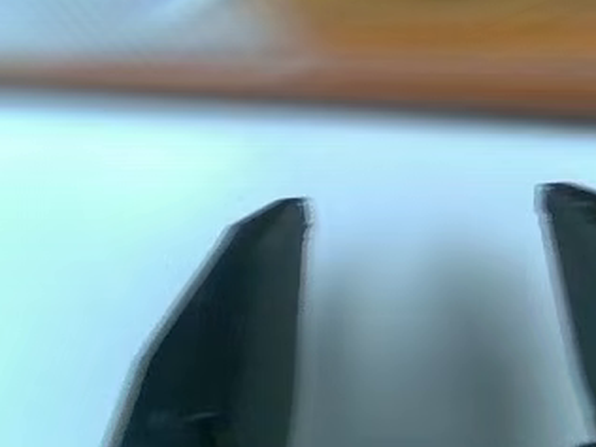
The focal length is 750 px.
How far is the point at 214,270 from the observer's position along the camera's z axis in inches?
3.72

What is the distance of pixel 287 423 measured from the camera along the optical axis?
95 millimetres

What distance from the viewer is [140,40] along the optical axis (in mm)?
254

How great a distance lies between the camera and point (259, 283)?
0.092 meters

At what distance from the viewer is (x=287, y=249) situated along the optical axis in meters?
0.107

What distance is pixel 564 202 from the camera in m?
0.104

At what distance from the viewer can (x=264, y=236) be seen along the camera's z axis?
0.329 feet
